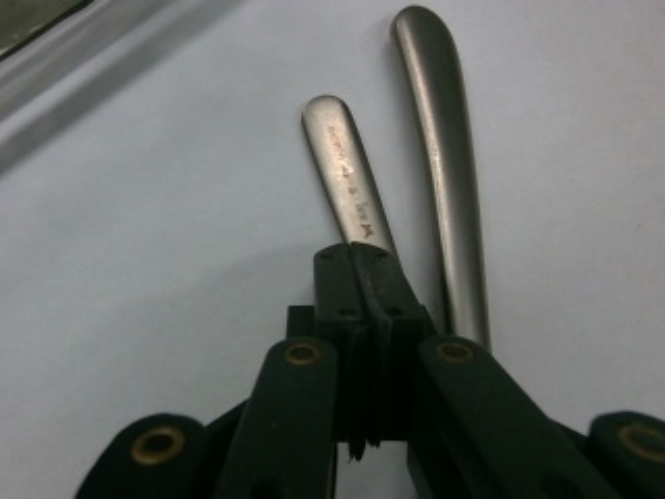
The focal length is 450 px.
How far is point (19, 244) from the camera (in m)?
0.11
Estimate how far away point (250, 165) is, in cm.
11.5
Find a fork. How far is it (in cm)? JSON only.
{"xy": [350, 177], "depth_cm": 10.9}
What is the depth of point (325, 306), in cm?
7.7
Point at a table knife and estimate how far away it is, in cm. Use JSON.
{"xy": [443, 136], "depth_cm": 11.4}
